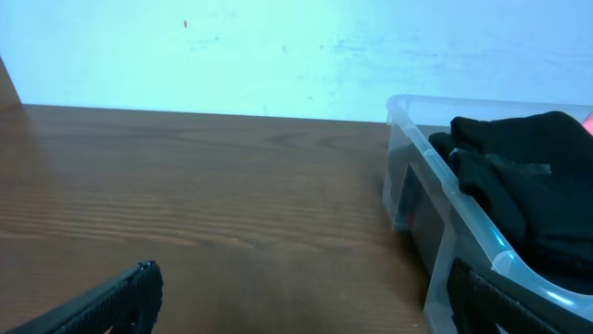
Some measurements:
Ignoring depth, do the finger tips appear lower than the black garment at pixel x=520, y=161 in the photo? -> Yes.
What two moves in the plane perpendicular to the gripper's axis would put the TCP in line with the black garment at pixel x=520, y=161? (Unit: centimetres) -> Move 17.4 centimetres to the right and 2.7 centimetres down.
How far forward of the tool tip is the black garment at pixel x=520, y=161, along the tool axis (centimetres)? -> About 14.2 centimetres, forward only.
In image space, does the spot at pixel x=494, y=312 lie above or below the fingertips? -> In the photo, the spot at pixel x=494, y=312 is below the fingertips.
